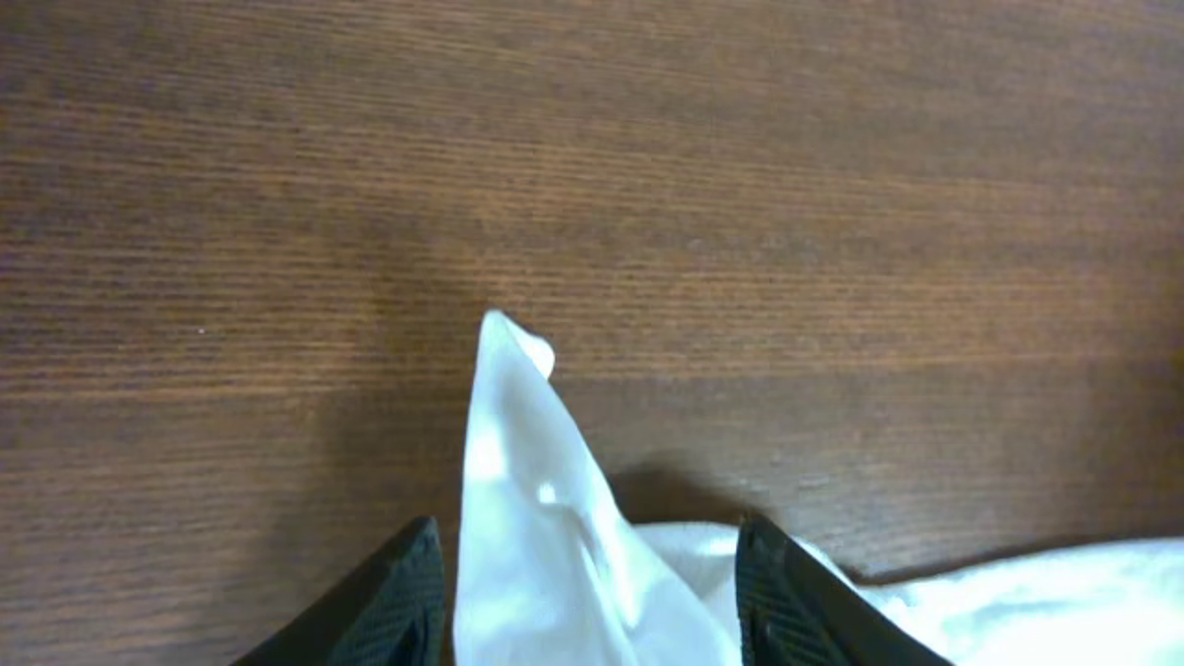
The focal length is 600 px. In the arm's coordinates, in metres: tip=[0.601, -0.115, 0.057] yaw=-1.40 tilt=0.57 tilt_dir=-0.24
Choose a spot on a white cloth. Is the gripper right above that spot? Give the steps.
White cloth: at (589, 591)
Spot straight below the gripper: (537, 484)
Offset right in the picture ≈ 0.013 m
Offset up in the picture ≈ -0.026 m
Picture right, in the arm's axes = (cos(yaw), sin(yaw)) = (cos(-1.40), sin(-1.40)) = (0.170, -0.985)
Picture up, in the arm's axes = (-sin(yaw), cos(yaw)) = (0.985, 0.170)
Move = offset right × picture right + offset up × picture up = 0.013 × (0.170, -0.985) + (-0.026) × (0.985, 0.170) = (-0.023, -0.017) m
New position = tip + move = (0.601, -0.115) + (-0.023, -0.017) = (0.578, -0.132) m
Distance to move = √((-0.023)² + (-0.017)²) = 0.029 m
Lined up (within 0.02 m)? 0.029 ≥ 0.02, so no
